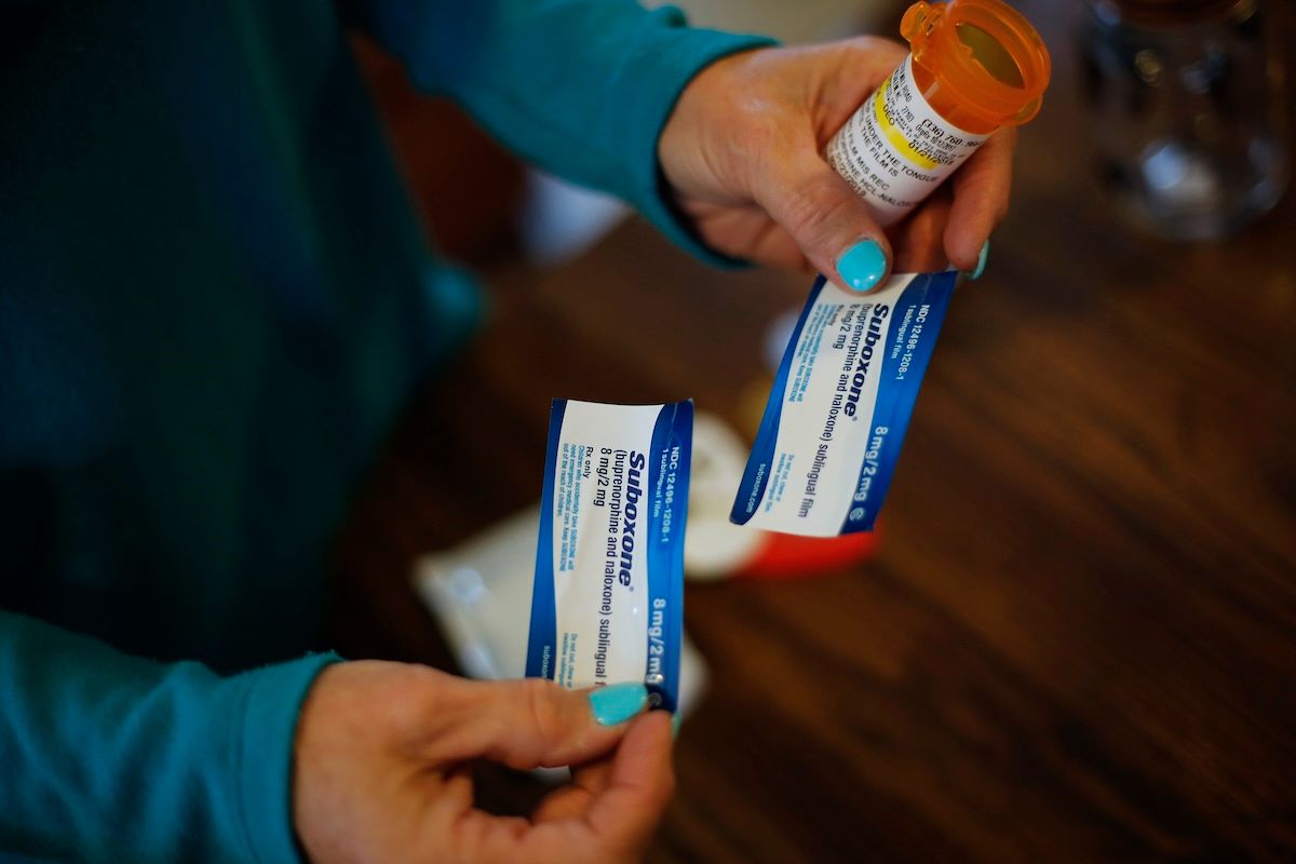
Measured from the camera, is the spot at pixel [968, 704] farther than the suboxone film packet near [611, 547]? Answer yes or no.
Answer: Yes.
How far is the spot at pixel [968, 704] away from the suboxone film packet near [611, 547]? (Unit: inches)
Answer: 7.0in.
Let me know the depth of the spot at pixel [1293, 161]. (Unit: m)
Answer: 0.637m.
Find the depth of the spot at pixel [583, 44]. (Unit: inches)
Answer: 21.7in.
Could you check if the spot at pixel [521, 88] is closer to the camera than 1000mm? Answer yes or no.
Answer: Yes.
